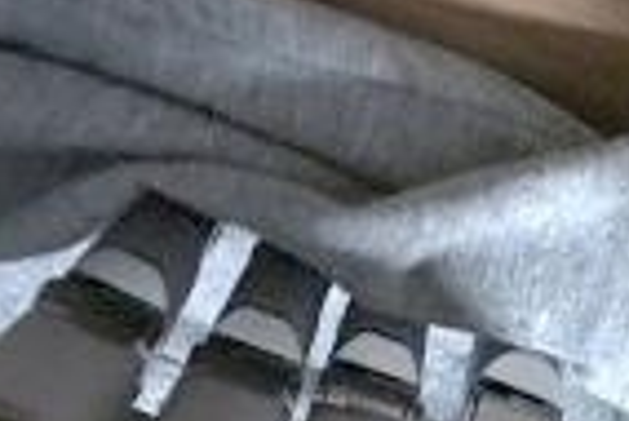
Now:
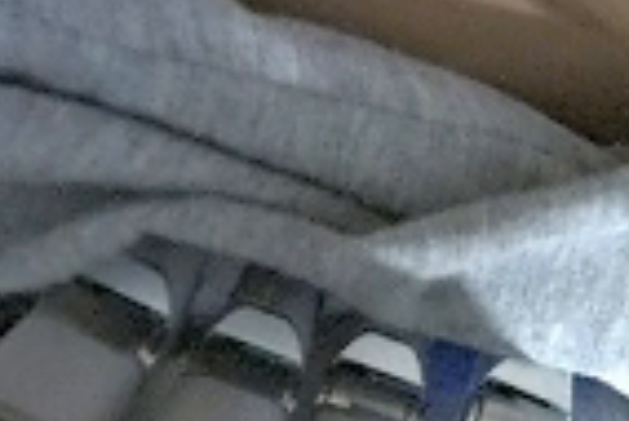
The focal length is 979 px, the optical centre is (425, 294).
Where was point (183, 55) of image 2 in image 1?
moved
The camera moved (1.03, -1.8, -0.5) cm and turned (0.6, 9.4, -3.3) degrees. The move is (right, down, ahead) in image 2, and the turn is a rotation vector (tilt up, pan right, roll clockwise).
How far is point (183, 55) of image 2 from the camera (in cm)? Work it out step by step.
Match in image 1: it moved, so can't triangulate
Depth ~ 10.1 cm
